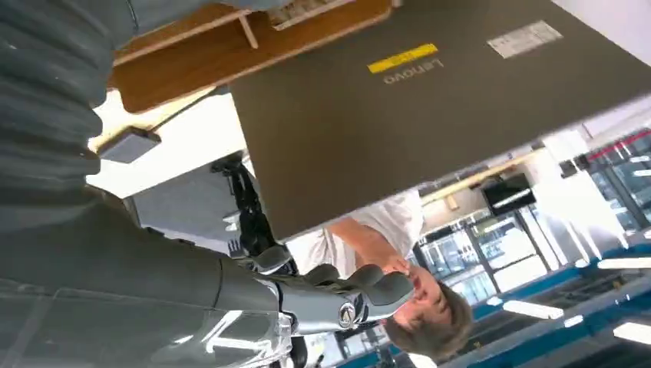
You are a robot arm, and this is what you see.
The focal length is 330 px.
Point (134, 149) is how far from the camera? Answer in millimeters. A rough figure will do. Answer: Around 460 mm.
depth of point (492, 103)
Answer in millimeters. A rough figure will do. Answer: Around 291 mm.
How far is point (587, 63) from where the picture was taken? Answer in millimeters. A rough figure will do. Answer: Around 298 mm.
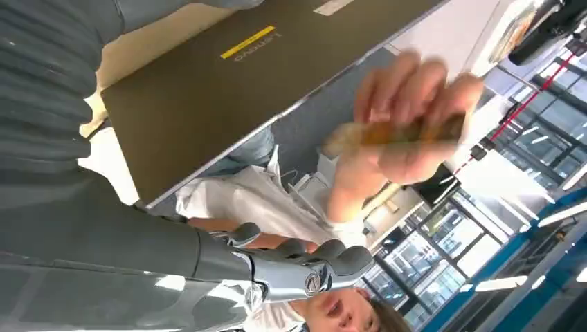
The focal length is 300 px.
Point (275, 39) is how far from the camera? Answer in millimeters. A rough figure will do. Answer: Around 334 mm.
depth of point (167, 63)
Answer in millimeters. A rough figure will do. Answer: Around 374 mm.
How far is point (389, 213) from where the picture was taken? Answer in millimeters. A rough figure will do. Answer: Around 2927 mm.
